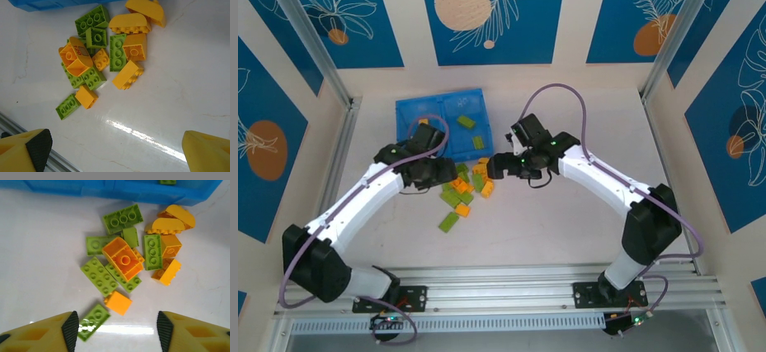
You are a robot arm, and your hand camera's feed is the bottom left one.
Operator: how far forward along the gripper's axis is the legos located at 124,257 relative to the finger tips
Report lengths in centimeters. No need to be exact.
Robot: 11
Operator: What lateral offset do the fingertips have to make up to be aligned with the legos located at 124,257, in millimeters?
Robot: right 10
